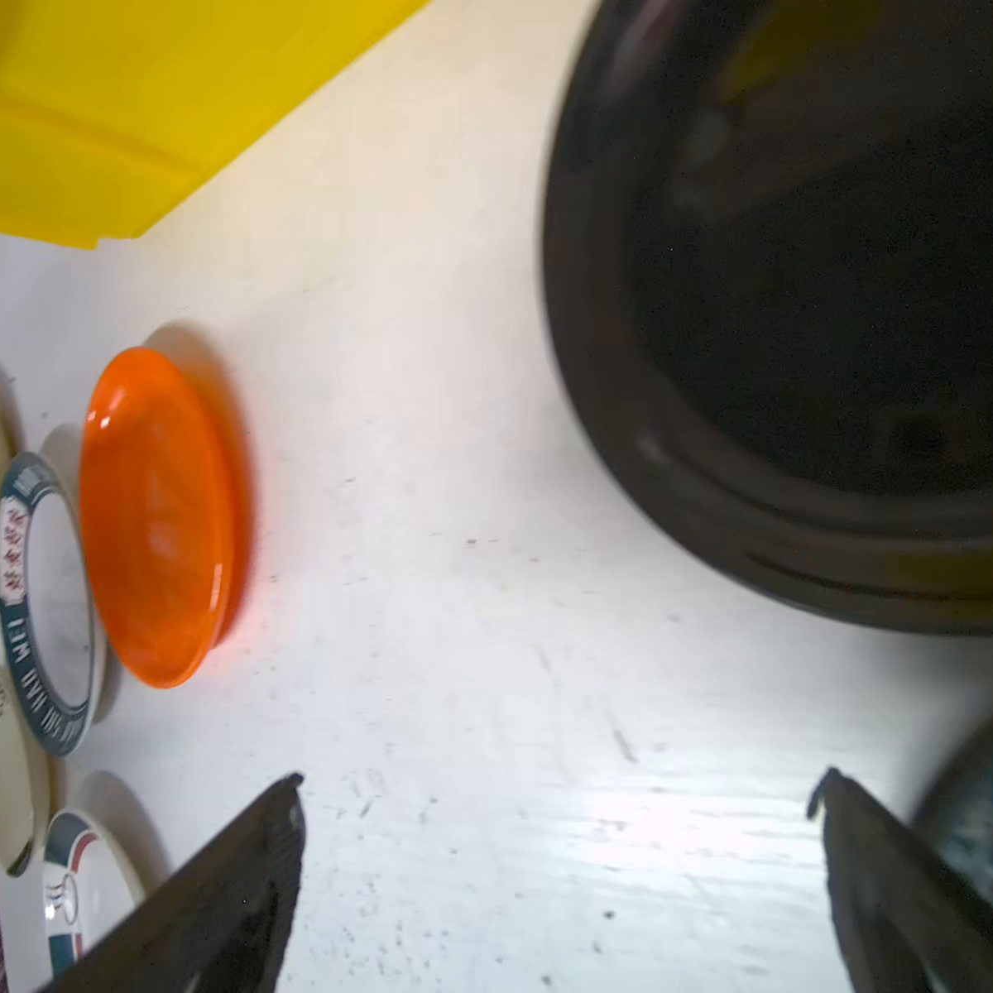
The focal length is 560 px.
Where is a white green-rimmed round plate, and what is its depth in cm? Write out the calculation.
Position in the image: (51, 632)
Edge pixels: (10, 466), (79, 742)
Apparent span = √((79 − 10)² + (742 − 466)²) = 284 px
Real span ≈ 17.9 cm
Distance from the camera = focal length × real span / apparent span = 560 × 17.9 / 284 = 35.3 cm
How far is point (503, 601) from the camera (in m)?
0.172
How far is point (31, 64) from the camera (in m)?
0.169
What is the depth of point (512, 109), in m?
0.161
